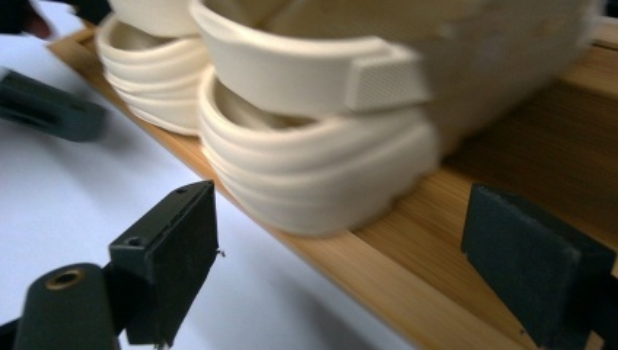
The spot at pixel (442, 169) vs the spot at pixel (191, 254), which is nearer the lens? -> The spot at pixel (191, 254).
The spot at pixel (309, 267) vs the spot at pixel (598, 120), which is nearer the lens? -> The spot at pixel (309, 267).
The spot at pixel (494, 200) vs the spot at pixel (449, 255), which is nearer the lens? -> The spot at pixel (494, 200).
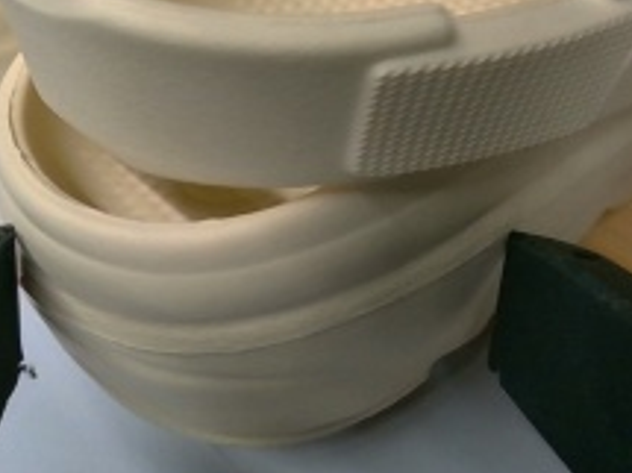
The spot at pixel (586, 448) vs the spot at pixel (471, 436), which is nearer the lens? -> The spot at pixel (586, 448).
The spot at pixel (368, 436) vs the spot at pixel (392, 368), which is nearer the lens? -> The spot at pixel (392, 368).
